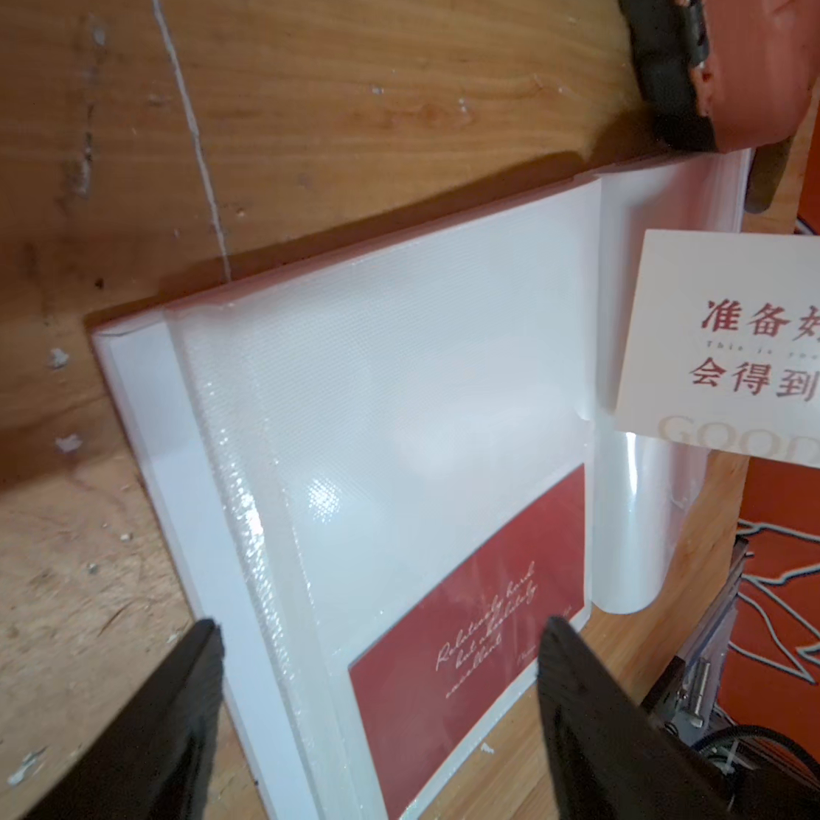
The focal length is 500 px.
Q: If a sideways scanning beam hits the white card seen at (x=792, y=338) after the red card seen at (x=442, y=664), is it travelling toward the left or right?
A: Right.
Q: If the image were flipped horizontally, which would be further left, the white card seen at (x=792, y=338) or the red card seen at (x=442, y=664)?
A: The white card.
